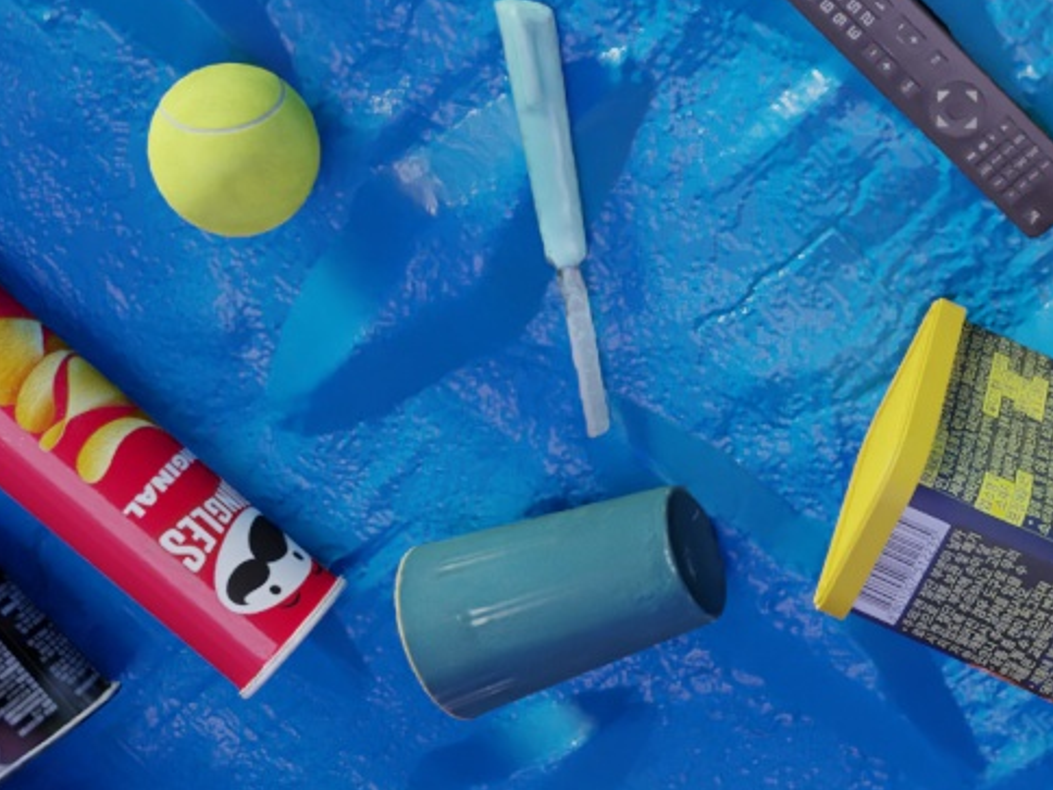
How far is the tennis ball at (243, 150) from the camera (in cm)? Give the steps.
Edge pixels: (233, 62), (234, 239)
Actual size: about 6.8 cm
Apparent size = sqrt((234 - 233)^2 + (239 - 62)^2) = 177 px
Focal length: about 2000 px
Depth = focal length * actual size / apparent size = 2000 * 6.8 / 177 = 76.8 cm
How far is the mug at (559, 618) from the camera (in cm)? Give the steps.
Edge pixels: (399, 639), (724, 558)
Actual size: about 13.9 cm
Apparent size = sqrt((724 - 399)^2 + (639 - 558)^2) = 335 px
Depth = focal length * actual size / apparent size = 2000 * 13.9 / 335 = 83.0 cm
